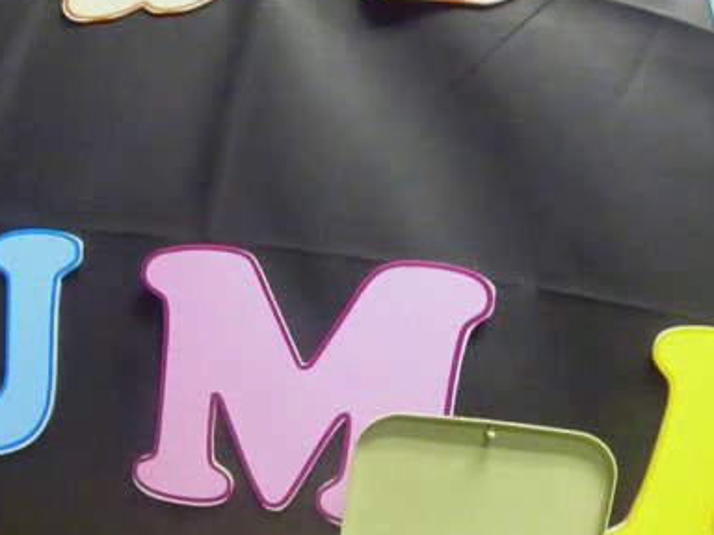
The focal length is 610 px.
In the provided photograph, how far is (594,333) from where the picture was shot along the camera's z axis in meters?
0.535

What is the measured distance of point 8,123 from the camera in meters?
0.637

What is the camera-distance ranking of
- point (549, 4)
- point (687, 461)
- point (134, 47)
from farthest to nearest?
point (134, 47), point (549, 4), point (687, 461)

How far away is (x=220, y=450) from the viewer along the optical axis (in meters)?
0.577

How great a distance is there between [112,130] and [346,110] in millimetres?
260

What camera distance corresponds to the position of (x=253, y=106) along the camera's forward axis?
600 mm

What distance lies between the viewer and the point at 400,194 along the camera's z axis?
1.882ft

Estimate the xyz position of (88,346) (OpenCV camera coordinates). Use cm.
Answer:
(-29.5, 8.8, 60.3)

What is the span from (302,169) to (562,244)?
26.4 cm

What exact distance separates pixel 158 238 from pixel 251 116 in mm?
174

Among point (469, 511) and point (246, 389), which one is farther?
point (246, 389)

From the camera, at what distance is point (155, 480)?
0.586m

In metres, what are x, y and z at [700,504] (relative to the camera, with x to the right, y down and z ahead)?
(0.366, 0.256, 0.499)

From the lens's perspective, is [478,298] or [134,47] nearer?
[478,298]

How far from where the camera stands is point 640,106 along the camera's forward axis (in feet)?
1.793

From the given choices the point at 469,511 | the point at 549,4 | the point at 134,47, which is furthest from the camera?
the point at 134,47

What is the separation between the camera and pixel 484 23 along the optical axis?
22.73 inches

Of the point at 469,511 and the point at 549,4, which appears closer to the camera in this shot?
the point at 469,511

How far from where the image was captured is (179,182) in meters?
0.603

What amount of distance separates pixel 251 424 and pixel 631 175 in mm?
476

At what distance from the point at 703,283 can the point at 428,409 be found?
31.4cm

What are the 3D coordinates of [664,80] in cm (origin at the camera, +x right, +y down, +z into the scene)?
(32.1, -24.4, 54.5)

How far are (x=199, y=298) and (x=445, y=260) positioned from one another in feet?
0.806
